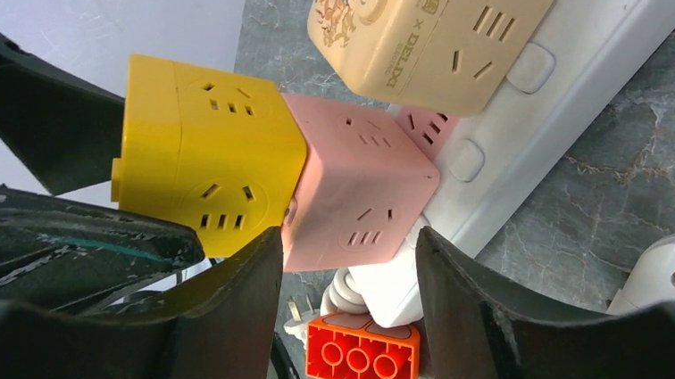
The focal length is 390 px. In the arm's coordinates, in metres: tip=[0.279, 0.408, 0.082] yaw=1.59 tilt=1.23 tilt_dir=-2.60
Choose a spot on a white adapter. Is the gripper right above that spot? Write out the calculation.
White adapter: at (420, 37)
Going straight down, the gripper lands at: (471, 230)
Offset right in the picture: about 0.045 m, after correcting for the viewing angle (in raw pixels, the point is left of the landing spot)
Offset up in the picture: about 0.059 m
Picture right, in the arm's axes = (cos(yaw), sin(yaw)) = (cos(1.59), sin(1.59)) = (-0.019, 1.000)
Picture up, in the arm's axes = (-sin(yaw), cos(yaw)) = (-1.000, -0.019)
Move = offset right * picture right + offset up * picture up = 0.045 * (-0.019, 1.000) + 0.059 * (-1.000, -0.019) = (-0.060, 0.044) m
New position = tip + move = (0.279, 0.408) + (-0.060, 0.044) = (0.219, 0.452) m
Distance to move = sqrt((-0.060)^2 + 0.044^2) = 0.074 m
Lined up (within 0.02 m)? 0.074 >= 0.02, so no
